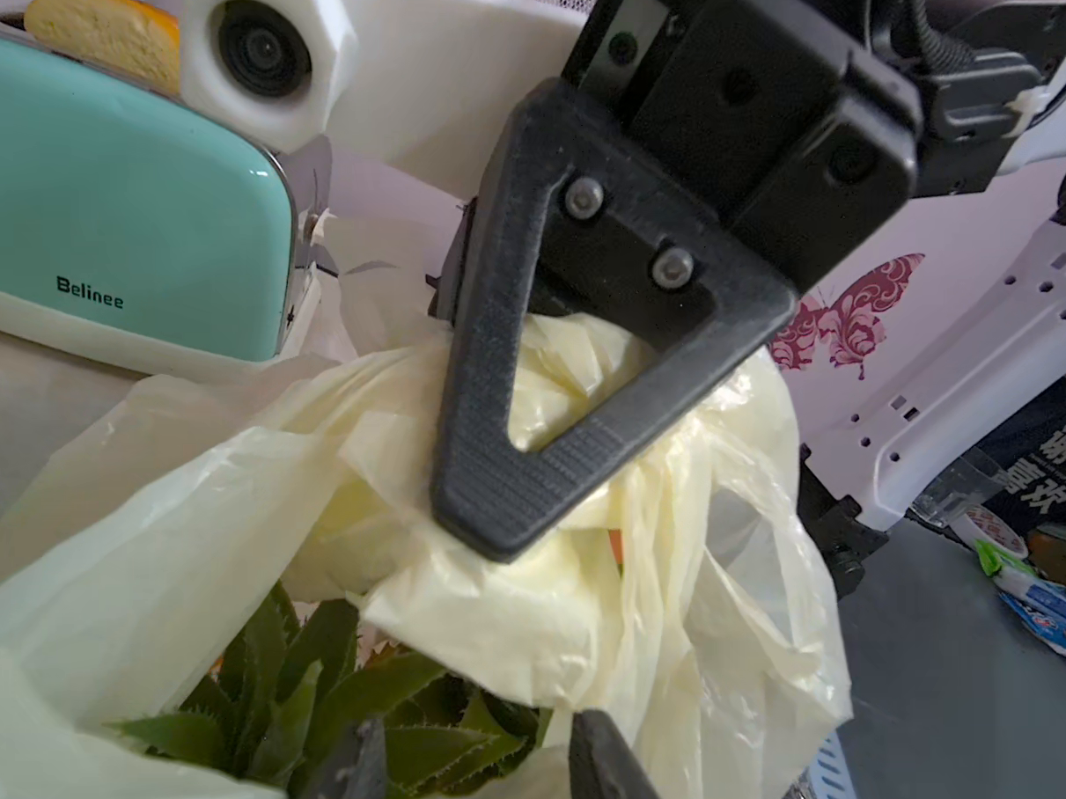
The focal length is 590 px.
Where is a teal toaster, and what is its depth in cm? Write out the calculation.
Pixel: (109, 230)
Endpoints: (49, 345), (135, 81)
Span in pixels = sqrt((135 - 49)^2 + (345 - 81)^2) = 278 px
Real span ≈ 18.6 cm
Distance from the camera = focal length * real span / span in pixels = 590 * 18.6 / 278 = 39.5 cm
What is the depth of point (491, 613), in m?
0.091
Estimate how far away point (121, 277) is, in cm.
41.0
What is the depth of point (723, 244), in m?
0.112
